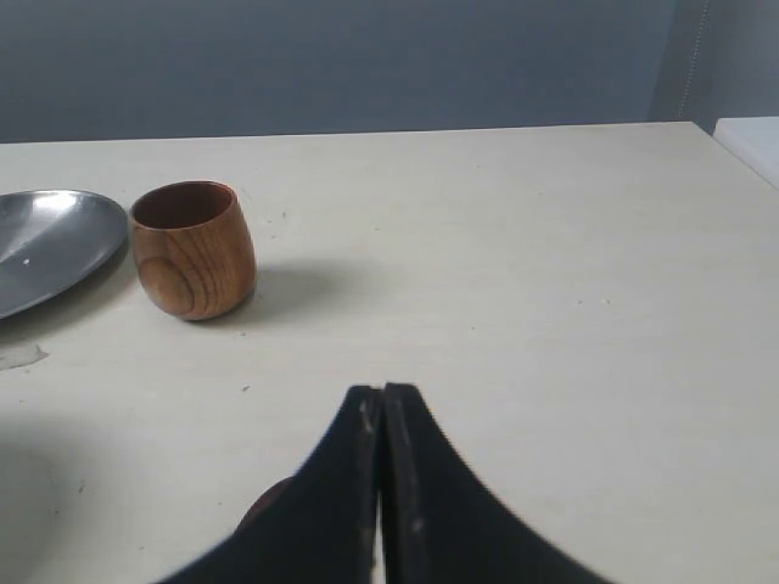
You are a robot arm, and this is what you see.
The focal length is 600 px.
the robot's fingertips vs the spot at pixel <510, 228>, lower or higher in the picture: lower
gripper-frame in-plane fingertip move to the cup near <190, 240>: left: 0.11 m / down: 0.04 m
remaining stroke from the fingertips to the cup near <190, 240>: 0.24 m
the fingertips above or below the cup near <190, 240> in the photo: below
